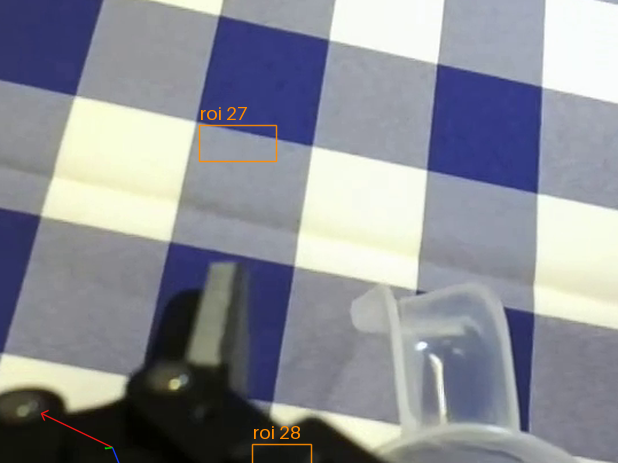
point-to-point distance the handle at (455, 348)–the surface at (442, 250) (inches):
1.4
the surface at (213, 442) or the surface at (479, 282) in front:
surface at (213, 442)
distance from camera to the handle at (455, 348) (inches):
10.5
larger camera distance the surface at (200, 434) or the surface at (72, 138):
surface at (72, 138)
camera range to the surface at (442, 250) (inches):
11.2
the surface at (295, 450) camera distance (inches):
3.8
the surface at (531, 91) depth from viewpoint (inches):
12.2
